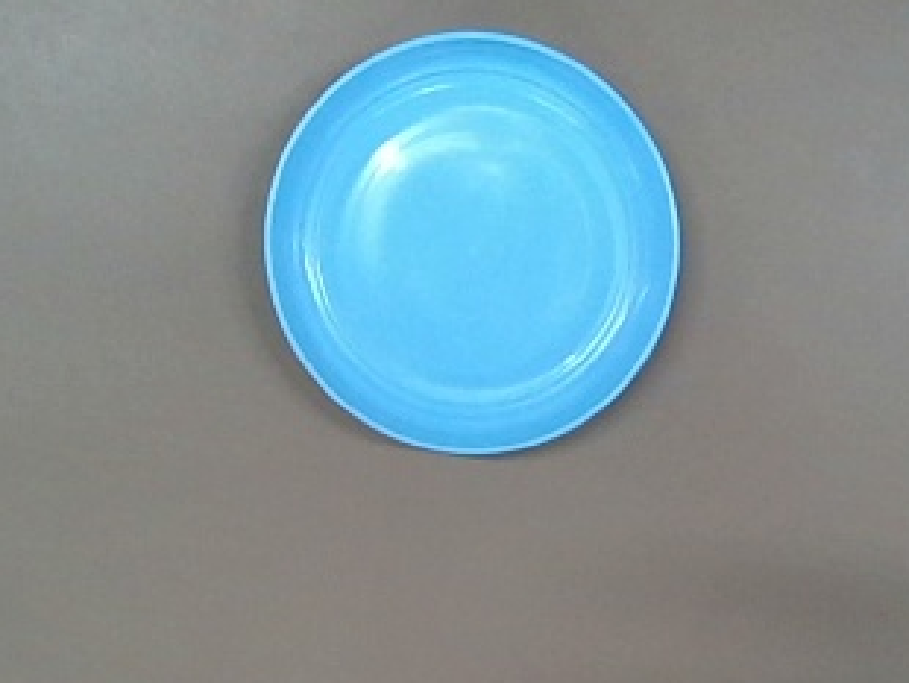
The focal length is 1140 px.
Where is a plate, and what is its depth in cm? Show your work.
Location: (473, 209)
Opposite edges: (472, 33), (472, 452)
Apparent size = 452 - 33 = 419 px
Physical size ~ 20.1 cm
Depth = focal length * physical size / apparent size = 1140 * 20.1 / 419 = 54.7 cm
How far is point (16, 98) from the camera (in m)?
0.54
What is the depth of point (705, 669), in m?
0.62
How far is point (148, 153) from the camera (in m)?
0.55
